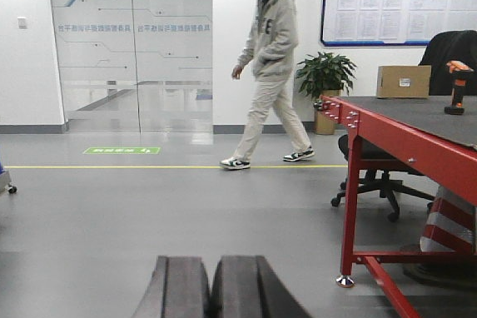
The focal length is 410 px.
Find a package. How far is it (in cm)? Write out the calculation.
Pixel: (398, 81)
Edges: (377, 81), (429, 81)
Size in pixels = 429 - 377 = 52 px
Physical size ≈ 24.0 cm
Distance = focal length × physical size / size in pixels = 410 × 24.0 / 52 = 189.2 cm
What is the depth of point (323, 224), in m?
2.364
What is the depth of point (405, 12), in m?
4.737
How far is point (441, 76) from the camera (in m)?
2.360
